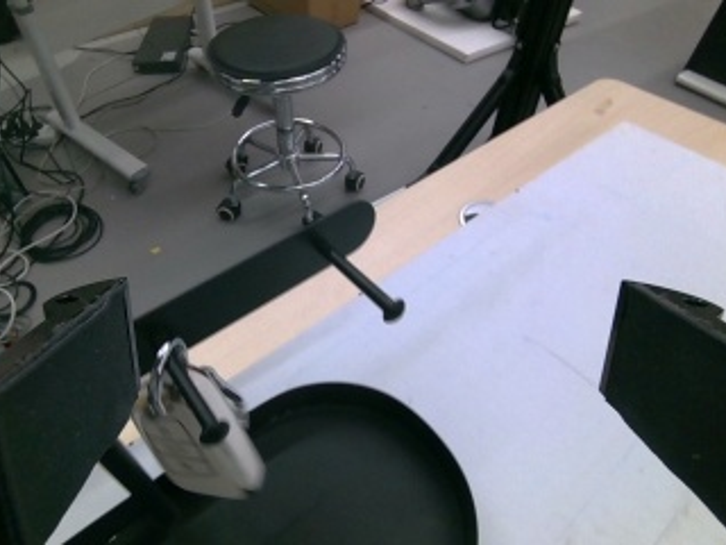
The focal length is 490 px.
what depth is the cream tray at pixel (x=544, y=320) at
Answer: No cream tray in view, so I can't say.
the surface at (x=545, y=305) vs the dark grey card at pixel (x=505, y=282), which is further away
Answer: The camera can't see the dark grey card from here.
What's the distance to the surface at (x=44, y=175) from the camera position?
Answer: 1.45 meters
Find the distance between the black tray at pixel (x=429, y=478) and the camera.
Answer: 0.31 meters
